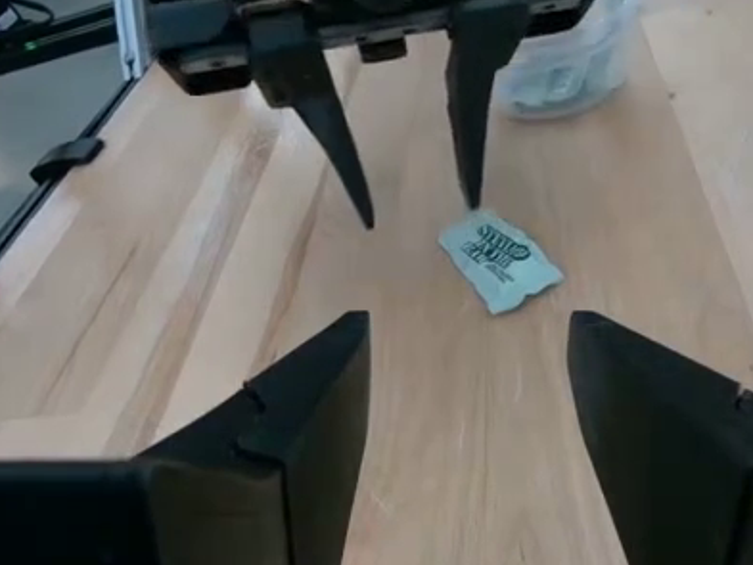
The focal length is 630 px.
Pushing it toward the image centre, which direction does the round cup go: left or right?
left
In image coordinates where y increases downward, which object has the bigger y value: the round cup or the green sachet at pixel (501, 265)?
the green sachet
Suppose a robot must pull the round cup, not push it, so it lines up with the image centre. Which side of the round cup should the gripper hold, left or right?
left
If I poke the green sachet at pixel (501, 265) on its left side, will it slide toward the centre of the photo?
no
